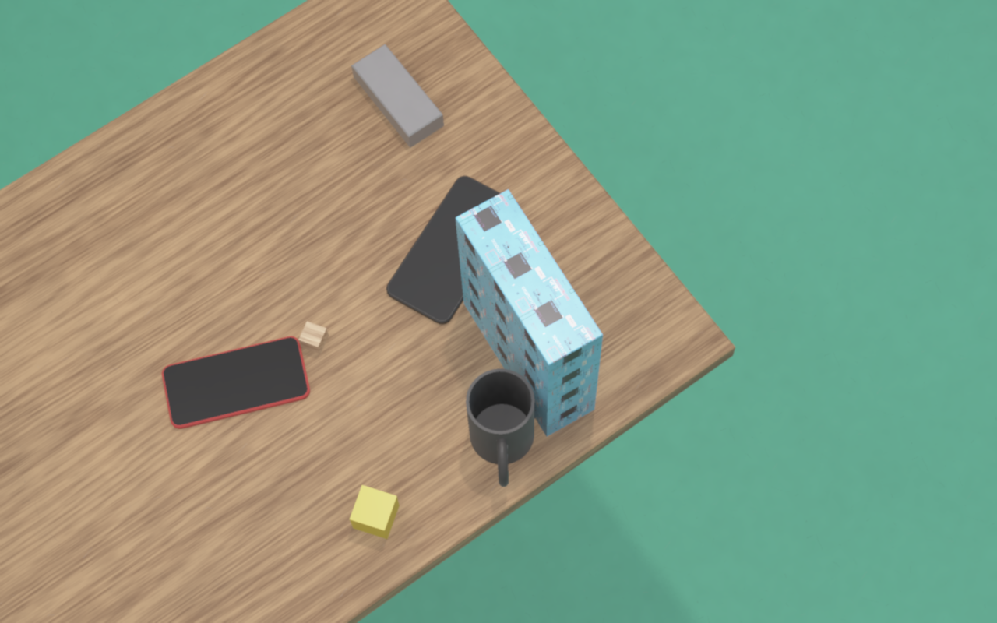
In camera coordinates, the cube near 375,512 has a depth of 1.7 meters.
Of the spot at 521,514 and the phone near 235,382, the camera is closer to the phone near 235,382.
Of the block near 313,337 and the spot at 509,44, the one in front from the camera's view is the block near 313,337.
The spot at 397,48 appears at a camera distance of 1.9 meters.
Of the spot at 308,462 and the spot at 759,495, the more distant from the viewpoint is the spot at 759,495.
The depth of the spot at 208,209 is 1.8 meters.
